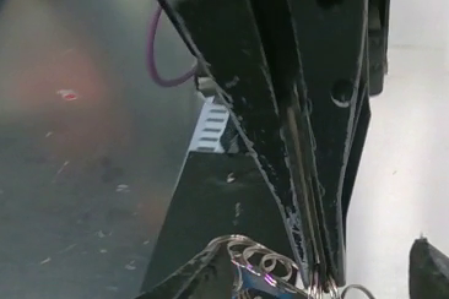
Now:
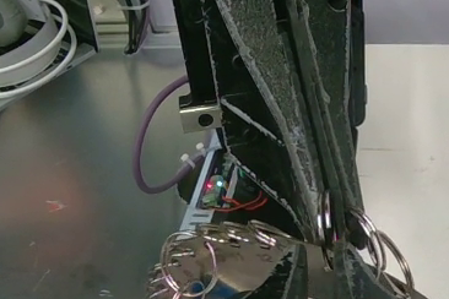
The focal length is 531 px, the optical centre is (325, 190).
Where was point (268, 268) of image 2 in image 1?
moved
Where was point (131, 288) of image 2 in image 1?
[149, 184]
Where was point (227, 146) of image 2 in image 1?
moved
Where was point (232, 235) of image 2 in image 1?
moved
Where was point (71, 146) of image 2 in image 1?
[83, 31]
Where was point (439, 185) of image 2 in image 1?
out of view
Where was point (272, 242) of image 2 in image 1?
moved
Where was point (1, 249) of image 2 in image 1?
[18, 138]
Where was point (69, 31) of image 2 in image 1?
out of view
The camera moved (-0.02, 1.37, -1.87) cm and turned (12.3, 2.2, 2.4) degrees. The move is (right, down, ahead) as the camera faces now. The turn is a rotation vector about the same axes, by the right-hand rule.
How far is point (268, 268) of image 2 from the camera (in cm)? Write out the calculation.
In image 1: it moved, so can't triangulate
Depth by eye: about 17.3 cm
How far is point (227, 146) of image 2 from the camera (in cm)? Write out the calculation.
In image 1: it moved, so can't triangulate
Depth by eye: about 21.1 cm
